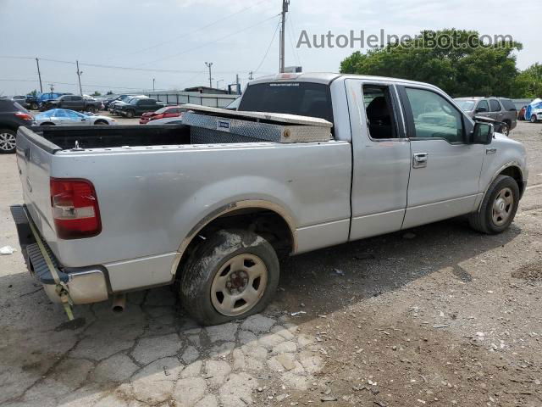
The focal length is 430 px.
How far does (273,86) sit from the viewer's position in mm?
4512

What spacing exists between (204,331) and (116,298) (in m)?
0.72

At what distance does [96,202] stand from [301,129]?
1.60 metres

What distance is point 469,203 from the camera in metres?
4.93

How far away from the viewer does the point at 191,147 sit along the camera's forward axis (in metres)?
2.81

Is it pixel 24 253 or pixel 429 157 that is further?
pixel 429 157

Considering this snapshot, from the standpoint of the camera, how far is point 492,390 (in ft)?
8.85

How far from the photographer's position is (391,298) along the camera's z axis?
3.85 m

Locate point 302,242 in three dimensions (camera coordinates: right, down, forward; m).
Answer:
(0.26, 0.32, 3.52)

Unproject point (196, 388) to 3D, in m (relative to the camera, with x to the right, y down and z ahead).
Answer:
(-0.46, 1.14, 2.63)

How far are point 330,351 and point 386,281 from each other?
1.34 m

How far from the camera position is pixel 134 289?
277 centimetres

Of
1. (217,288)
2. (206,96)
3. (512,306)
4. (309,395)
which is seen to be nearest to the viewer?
(309,395)

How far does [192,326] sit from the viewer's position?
3301 millimetres

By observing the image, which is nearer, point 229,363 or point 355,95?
point 229,363

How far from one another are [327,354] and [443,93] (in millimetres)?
3143

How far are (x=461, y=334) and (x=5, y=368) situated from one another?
3.25 m

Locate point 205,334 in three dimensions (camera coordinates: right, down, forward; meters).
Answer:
(-0.49, 0.98, 3.18)

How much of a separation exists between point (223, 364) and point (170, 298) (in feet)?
3.61

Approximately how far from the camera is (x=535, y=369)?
290 cm

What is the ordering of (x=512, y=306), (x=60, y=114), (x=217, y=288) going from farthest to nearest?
(x=60, y=114)
(x=512, y=306)
(x=217, y=288)

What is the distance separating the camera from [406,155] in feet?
13.2

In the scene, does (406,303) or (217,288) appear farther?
(406,303)
